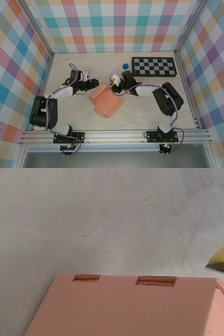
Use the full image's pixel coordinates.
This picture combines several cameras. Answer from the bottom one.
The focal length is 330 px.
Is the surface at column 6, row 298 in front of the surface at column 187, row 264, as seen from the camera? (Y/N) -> Y
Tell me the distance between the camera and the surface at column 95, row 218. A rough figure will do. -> 0.22 m
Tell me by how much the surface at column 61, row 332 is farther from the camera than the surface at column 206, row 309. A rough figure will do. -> 0.04 m
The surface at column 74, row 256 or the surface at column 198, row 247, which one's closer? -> the surface at column 74, row 256
